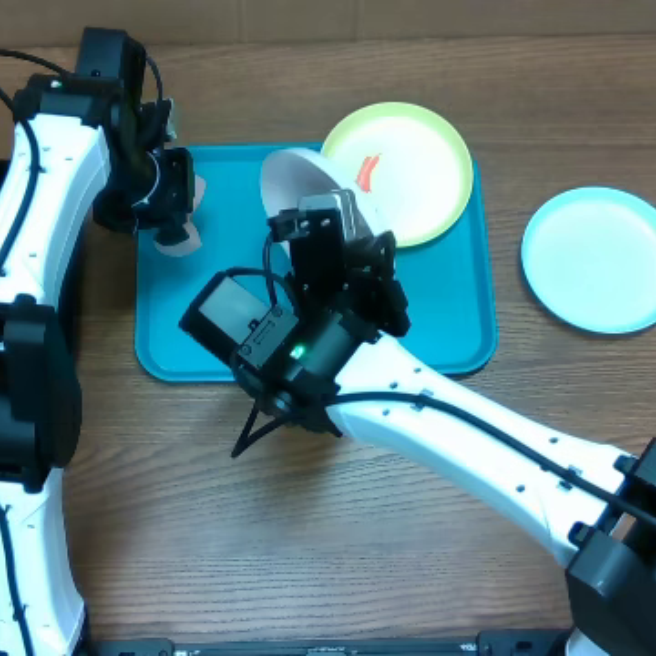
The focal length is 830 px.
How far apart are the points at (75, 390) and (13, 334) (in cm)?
8.2
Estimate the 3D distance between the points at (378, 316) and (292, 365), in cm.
15.3
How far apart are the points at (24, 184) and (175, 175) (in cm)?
24.7
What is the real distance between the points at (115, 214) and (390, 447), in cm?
40.7
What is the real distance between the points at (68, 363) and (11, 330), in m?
0.057
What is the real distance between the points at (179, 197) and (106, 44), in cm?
15.5
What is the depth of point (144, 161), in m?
0.756
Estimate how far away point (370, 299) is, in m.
0.672
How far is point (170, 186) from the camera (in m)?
0.803
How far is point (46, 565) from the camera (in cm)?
61.3
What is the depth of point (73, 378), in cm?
56.1
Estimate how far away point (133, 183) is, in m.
0.753
